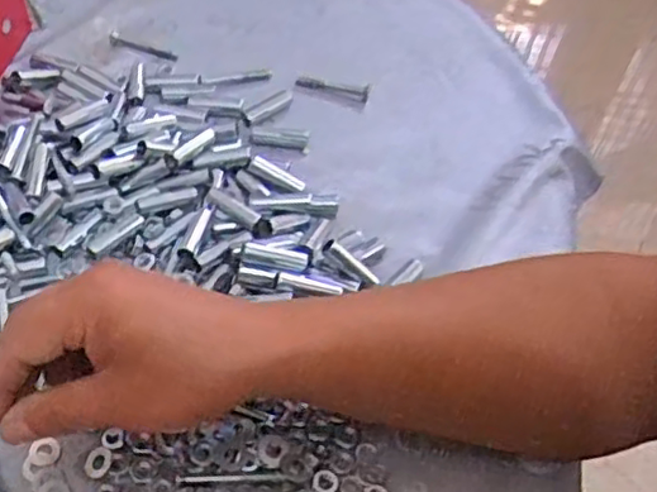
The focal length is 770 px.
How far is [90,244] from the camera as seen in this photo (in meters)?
0.466

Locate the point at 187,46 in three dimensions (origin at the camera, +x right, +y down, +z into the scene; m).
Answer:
(-0.109, -0.154, 0.590)

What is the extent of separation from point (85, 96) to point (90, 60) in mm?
43

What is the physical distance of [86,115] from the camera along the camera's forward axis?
0.504 metres

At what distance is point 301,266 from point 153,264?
9.0 cm

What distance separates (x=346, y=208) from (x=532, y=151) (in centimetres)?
13.9

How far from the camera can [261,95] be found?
562 millimetres

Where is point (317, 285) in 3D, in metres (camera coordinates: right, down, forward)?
(-0.007, 0.023, 0.447)

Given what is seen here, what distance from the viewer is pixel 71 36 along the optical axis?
1.934 feet

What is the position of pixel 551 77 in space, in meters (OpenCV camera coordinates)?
(0.673, -0.516, 2.514)

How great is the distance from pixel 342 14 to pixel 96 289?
396 mm

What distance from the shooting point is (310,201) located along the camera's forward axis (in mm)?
492

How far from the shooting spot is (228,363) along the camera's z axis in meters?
0.327

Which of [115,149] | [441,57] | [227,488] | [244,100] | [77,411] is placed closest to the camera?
[77,411]

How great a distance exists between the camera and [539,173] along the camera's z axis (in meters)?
0.532

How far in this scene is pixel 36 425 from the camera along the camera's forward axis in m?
0.329

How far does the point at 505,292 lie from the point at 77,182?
27.1cm

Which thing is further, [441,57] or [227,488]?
[441,57]

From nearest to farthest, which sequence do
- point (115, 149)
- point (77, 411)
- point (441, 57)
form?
point (77, 411)
point (115, 149)
point (441, 57)

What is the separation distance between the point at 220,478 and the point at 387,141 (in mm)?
274

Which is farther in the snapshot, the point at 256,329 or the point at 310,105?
the point at 310,105

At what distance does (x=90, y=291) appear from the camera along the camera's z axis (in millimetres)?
314

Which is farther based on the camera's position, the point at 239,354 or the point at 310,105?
the point at 310,105
